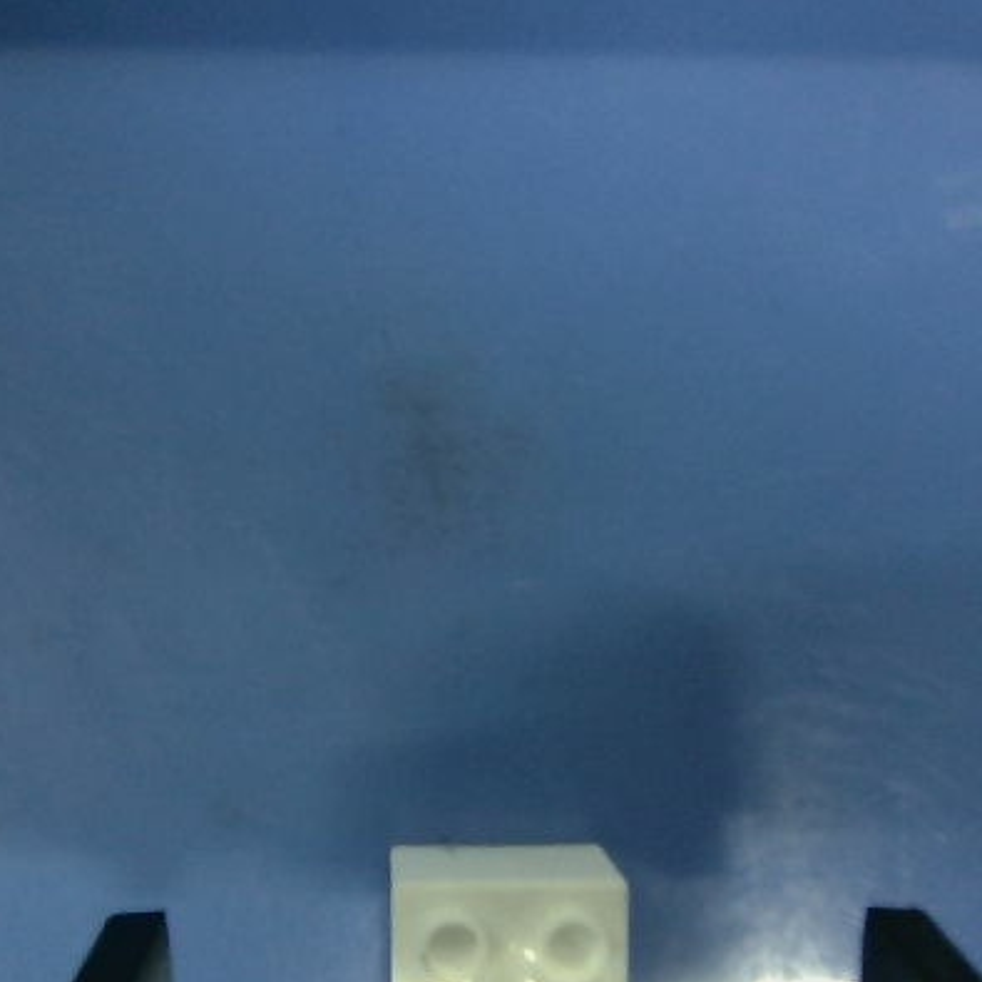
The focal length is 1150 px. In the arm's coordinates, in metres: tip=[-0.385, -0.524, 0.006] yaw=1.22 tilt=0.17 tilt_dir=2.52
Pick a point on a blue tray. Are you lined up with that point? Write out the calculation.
Blue tray: at (267, 403)
Where the gripper would land: (520, 927)
Gap right in the picture ≈ -0.035 m
Gap up in the picture ≈ 0.076 m
Picture right, in the arm's axes = (cos(yaw), sin(yaw)) = (cos(1.22), sin(1.22)) = (0.344, 0.939)
Picture up, in the arm's axes = (-sin(yaw), cos(yaw)) = (-0.939, 0.344)
Move = gap right * picture right + gap up * picture up = -0.035 * (0.344, 0.939) + 0.076 * (-0.939, 0.344) = (-0.083, -0.007) m
New position = tip + move = (-0.385, -0.524) + (-0.083, -0.007) = (-0.468, -0.531) m
Distance to move = sqrt((-0.083)^2 + (-0.007)^2) = 0.083 m
Lined up (within 0.02 m)? 0.083 >= 0.02, so no
